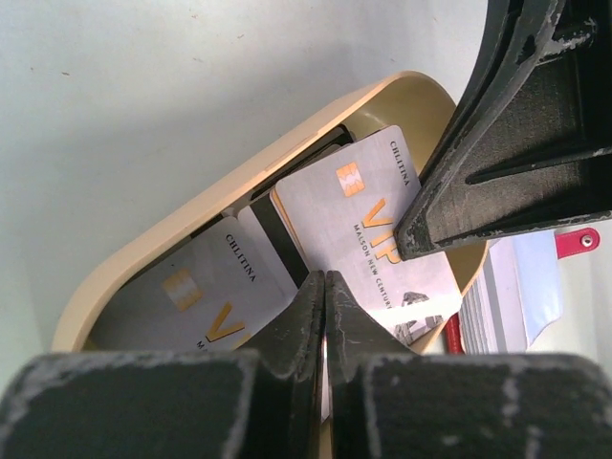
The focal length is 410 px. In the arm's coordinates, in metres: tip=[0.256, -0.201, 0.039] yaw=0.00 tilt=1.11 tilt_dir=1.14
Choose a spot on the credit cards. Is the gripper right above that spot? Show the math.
Credit cards: at (352, 225)
Where the gripper would land: (273, 277)
Gap right in the picture ≈ 0.014 m
Gap up in the picture ≈ 0.021 m
Picture right, in the arm's axes = (cos(yaw), sin(yaw)) = (cos(0.00), sin(0.00)) = (1.000, 0.000)
Picture up, in the arm's axes = (-sin(yaw), cos(yaw)) = (0.000, 1.000)
Move = gap right · picture right + gap up · picture up = 0.014 · (1.000, 0.000) + 0.021 · (0.000, 1.000) = (0.014, 0.021) m
New position = tip + move = (0.256, -0.201) + (0.014, 0.021) = (0.270, -0.180) m
Distance to move = √(0.014² + 0.021²) = 0.025 m
Lined up (within 0.02 m)? 0.025 ≥ 0.02, so no
